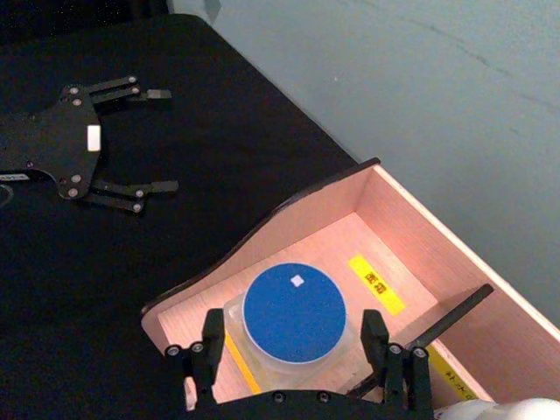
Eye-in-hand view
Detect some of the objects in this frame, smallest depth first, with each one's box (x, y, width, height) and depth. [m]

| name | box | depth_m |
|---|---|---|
| black stick | [346, 284, 148, 114] | 0.182 |
| wooden storage box | [142, 159, 418, 248] | 0.211 |

